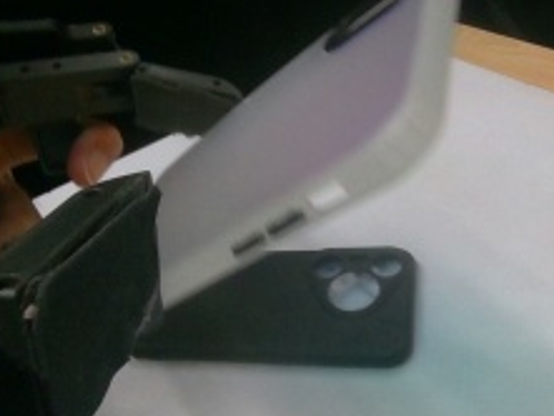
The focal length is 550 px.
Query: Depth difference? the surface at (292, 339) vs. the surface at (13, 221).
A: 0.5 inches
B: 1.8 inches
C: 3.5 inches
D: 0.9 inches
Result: C
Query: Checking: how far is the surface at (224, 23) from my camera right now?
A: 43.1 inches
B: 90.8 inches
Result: A
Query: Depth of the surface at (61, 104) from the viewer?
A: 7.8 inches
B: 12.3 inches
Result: A
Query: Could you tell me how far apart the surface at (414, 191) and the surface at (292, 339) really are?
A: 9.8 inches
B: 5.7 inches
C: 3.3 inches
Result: B
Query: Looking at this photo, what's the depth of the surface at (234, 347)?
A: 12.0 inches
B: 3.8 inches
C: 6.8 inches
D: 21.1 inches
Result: A
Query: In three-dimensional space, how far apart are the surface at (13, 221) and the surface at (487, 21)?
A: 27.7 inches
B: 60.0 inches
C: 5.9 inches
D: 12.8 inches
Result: B
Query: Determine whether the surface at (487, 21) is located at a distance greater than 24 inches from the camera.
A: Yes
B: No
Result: A
